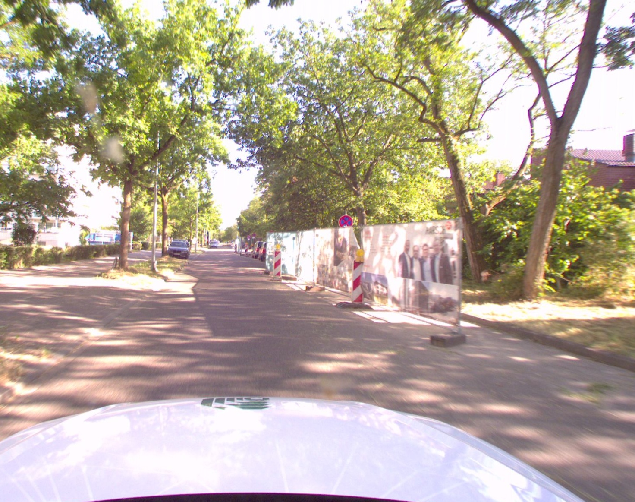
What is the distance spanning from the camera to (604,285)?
42.4 ft

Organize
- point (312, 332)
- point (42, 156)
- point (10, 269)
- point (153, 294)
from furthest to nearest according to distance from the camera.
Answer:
point (42, 156) > point (10, 269) > point (153, 294) > point (312, 332)

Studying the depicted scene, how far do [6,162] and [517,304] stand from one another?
24.4m

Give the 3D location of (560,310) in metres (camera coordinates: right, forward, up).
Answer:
(4.96, 10.26, -1.22)

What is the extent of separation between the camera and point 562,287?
14.8m

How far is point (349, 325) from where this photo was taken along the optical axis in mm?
8105

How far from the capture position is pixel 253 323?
773cm

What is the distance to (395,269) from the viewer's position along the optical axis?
29.6 ft

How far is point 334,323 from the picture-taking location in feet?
26.9

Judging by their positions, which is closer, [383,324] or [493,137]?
[383,324]

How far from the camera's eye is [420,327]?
8461mm

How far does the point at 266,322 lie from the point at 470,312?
15.5ft

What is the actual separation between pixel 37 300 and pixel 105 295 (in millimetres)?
1758

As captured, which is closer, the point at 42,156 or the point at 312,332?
the point at 312,332

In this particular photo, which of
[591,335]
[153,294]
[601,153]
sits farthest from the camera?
[601,153]

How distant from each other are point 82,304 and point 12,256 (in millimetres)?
9592

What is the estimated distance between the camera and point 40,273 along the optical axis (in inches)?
549

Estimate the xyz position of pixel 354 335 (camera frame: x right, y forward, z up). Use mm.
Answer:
(520, 7199, -1367)

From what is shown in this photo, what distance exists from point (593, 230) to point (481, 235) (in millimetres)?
6582

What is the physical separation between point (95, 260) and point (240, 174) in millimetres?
10995

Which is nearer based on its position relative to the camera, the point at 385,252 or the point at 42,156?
the point at 385,252

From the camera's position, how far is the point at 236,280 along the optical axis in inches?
630

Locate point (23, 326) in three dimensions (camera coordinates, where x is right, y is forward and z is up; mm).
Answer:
(-4947, 6230, -1273)
